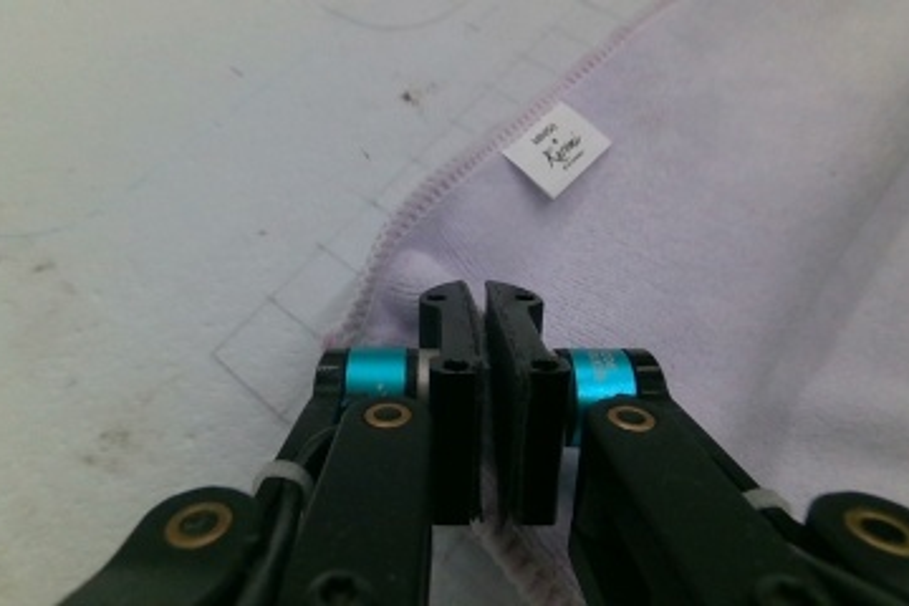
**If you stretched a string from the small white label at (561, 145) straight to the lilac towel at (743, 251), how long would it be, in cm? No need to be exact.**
6 centimeters.

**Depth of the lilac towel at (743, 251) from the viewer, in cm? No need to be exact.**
14 centimeters.

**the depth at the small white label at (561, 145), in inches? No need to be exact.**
6 inches.

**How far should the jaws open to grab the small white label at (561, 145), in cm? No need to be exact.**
2 centimeters.

